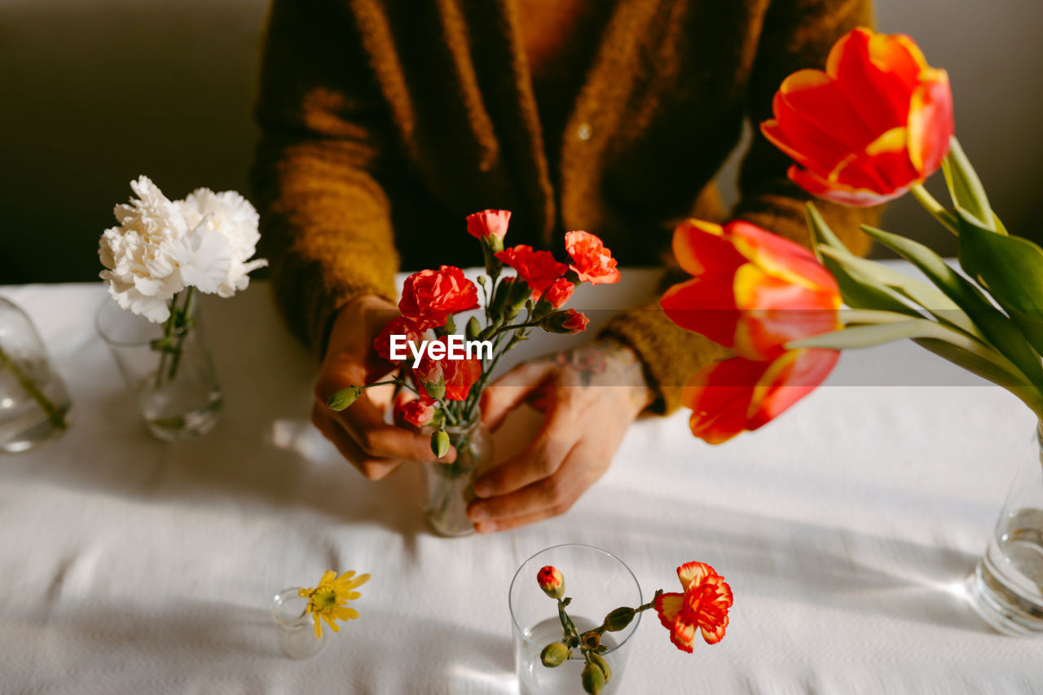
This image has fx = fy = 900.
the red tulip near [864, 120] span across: 7.7 cm
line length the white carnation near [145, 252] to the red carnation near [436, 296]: 19.3 cm
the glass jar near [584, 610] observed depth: 56.6 cm
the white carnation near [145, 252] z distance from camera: 51.3 cm
